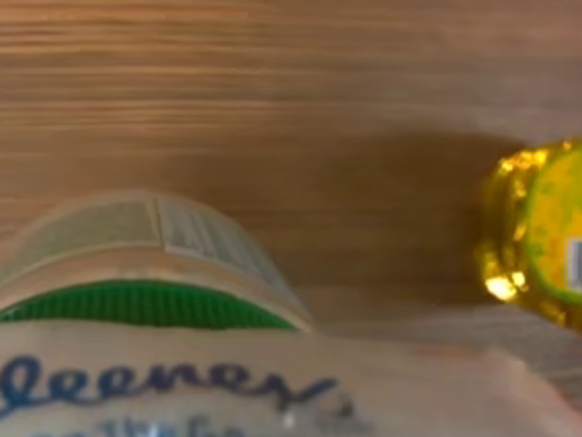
Question: The point at (78, 152) vs the point at (427, 185): is the first one nearer the camera?
Answer: Yep

Question: How far back from the lens is the point at (529, 271)?
Answer: 23.9 cm

Question: How far apart are the point at (78, 152) and the point at (103, 50) in real space, point to point?
Answer: 3.5 cm

Question: what depth is the point at (205, 31) at
Answer: 22.4 cm

Question: For this photo, is the point at (103, 50) or the point at (570, 128) closer to the camera?
Answer: The point at (103, 50)

Question: How far away does the point at (50, 159) sit from the point where this was shot?
Answer: 20.8 cm

